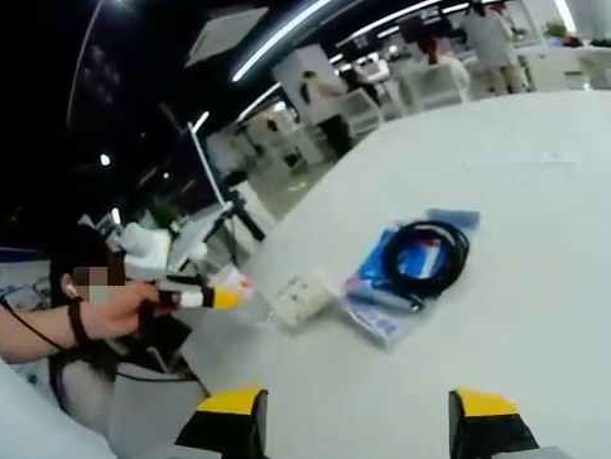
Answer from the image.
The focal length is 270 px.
Work out how far the point at (278, 273) is from the camera's viewpoint.
(a) 266 mm
(b) 382 mm
(c) 548 mm
c
How far away from the viewer does the blue packet at (379, 291) sit?
(a) 289 mm
(b) 95 mm
(c) 166 mm
(d) 54 mm
a
How far off is the point at (482, 113) from the blue packet at (379, 291)?
(a) 748 mm
(b) 1569 mm
(c) 3291 mm
(d) 356 mm
a
